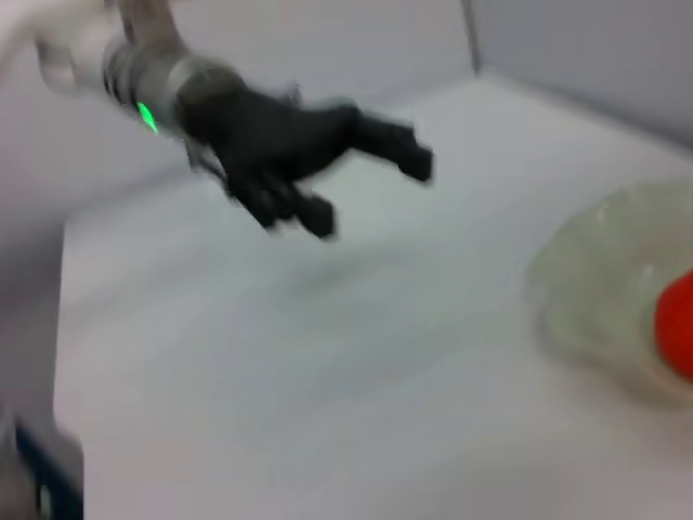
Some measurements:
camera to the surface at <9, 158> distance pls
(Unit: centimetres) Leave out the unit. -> 76.4
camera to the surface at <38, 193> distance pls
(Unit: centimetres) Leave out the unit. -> 79.3
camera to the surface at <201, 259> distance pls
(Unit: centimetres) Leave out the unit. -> 72.2
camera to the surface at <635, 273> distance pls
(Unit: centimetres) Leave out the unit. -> 47.7
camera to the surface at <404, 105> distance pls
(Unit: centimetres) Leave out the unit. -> 91.8
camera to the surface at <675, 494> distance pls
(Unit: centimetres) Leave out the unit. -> 34.8
